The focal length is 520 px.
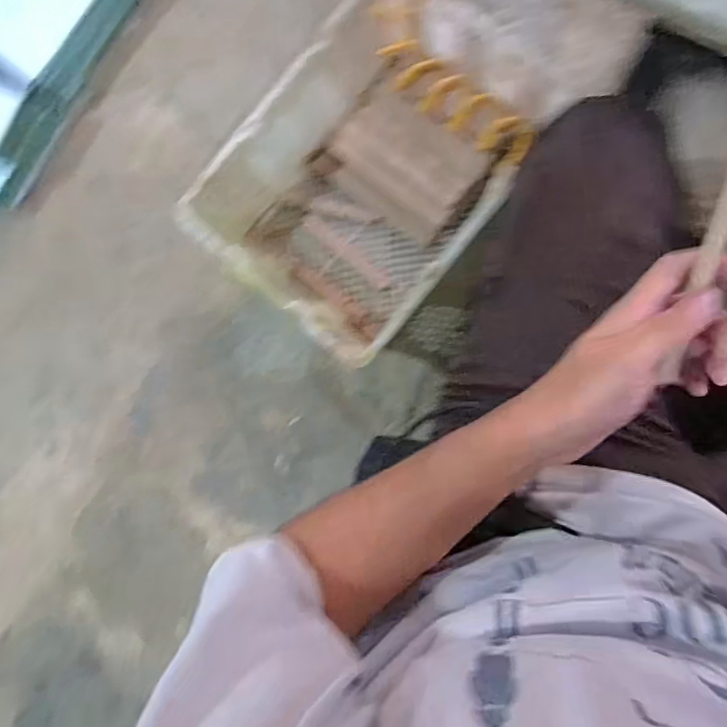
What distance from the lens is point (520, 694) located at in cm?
22.7

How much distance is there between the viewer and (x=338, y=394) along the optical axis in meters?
0.874

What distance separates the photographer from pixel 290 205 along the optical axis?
871 millimetres

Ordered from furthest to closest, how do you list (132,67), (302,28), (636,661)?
(132,67)
(302,28)
(636,661)

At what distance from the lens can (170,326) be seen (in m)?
0.920

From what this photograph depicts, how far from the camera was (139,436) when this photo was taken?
934mm

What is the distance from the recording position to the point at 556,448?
0.906ft

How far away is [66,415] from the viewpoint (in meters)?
0.943

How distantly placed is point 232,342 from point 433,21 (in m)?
0.584

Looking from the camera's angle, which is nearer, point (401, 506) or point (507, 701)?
point (507, 701)

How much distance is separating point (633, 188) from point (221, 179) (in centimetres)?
63.8

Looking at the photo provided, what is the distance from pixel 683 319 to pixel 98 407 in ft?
3.032

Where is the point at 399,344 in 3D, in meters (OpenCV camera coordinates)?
(0.063, -0.037, 0.861)

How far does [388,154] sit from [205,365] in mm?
464

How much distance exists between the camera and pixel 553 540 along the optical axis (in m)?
0.364

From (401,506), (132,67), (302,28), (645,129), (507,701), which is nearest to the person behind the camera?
(507,701)

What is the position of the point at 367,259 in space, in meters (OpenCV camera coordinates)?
(0.009, -0.178, 0.856)

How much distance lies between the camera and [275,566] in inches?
12.50

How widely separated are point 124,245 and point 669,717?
3.150ft

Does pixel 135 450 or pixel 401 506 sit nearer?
pixel 401 506

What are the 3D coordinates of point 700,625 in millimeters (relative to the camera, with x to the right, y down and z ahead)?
(180, 137, 283)

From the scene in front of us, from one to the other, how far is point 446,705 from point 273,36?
3.167 ft

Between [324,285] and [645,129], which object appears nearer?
[645,129]
